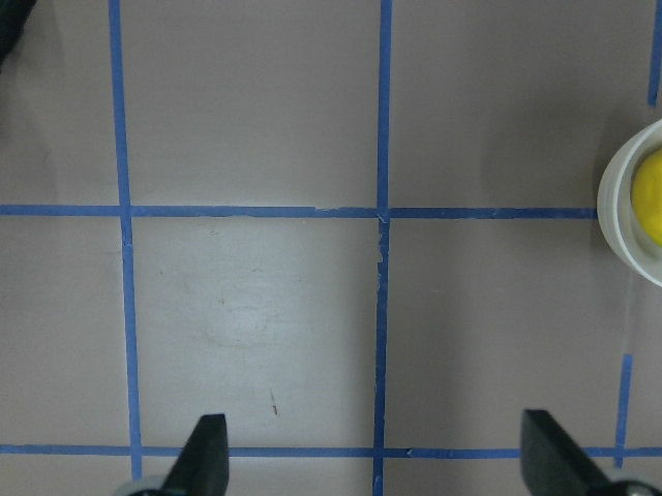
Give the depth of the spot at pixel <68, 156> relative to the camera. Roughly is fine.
The camera is 440 millimeters from the spot at pixel <68, 156>.
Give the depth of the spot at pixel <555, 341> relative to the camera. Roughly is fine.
The camera is 464 millimeters from the spot at pixel <555, 341>.
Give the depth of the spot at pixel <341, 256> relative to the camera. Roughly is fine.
The camera is 452 millimeters from the spot at pixel <341, 256>.
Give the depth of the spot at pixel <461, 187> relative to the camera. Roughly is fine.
The camera is 444 millimeters from the spot at pixel <461, 187>.
